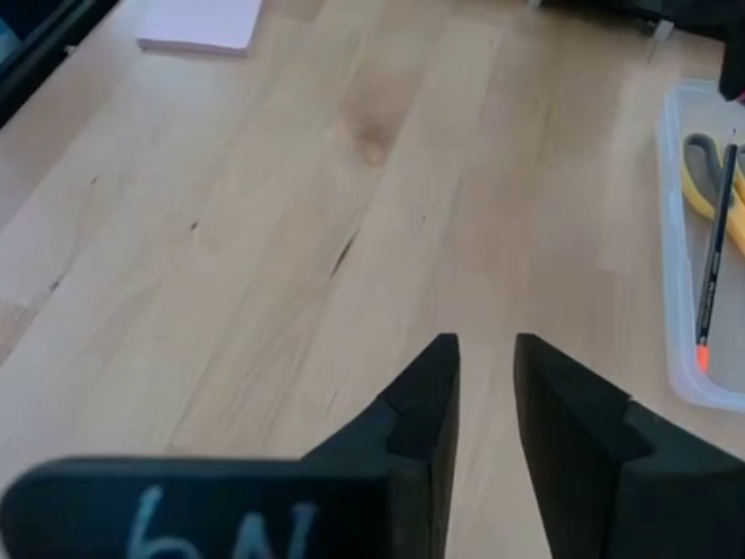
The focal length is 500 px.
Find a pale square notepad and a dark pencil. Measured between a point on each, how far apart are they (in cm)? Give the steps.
Pale square notepad: pixel (200, 25), depth ~ 35.6 cm
Dark pencil: pixel (711, 270), depth ~ 29.8 cm
Difference across the image ~ 37.8 cm
Depth difference = 35.6 - 29.8 = 5.8 cm
Straight-line distance = sqrt(difference across the image**2 + depth difference**2) = sqrt(37.8**2 + 5.8**2) = 38.2 cm
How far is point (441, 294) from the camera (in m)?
0.283
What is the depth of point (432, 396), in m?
0.077
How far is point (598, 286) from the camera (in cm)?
29.5
